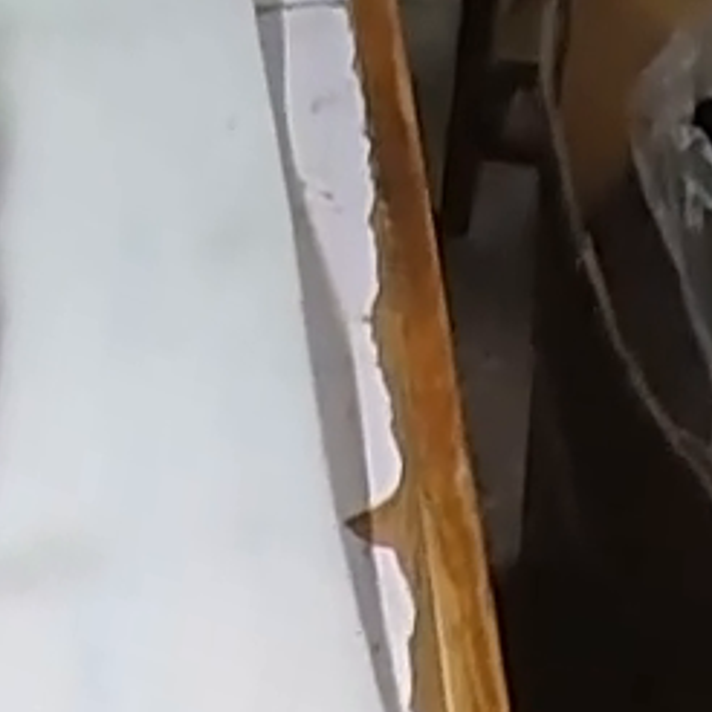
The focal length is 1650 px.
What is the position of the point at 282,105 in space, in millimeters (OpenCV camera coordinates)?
(-28, -95, 627)

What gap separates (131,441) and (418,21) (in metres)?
1.144

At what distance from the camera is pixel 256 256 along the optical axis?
0.580 meters

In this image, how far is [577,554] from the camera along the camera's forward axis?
48.80 inches

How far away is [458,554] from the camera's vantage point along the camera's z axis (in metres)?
0.496

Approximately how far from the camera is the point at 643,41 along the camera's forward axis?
3.118ft

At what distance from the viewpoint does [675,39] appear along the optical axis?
95.7 centimetres

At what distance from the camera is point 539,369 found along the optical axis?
1.322 metres

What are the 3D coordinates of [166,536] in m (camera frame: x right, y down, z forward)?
(-0.059, 0.056, 0.508)

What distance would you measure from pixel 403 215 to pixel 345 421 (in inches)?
3.78

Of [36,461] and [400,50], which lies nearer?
[36,461]

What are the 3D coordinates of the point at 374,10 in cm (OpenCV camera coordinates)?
(0.7, -14.1, 67.6)

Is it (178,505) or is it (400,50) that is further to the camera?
(400,50)

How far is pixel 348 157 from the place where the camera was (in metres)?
0.616

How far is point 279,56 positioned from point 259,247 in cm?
10.9

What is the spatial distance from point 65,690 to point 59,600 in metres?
0.034

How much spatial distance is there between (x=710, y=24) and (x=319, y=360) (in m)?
0.496

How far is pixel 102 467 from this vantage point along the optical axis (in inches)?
20.94

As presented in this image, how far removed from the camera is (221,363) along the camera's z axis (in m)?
0.554

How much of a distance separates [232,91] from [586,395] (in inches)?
27.61
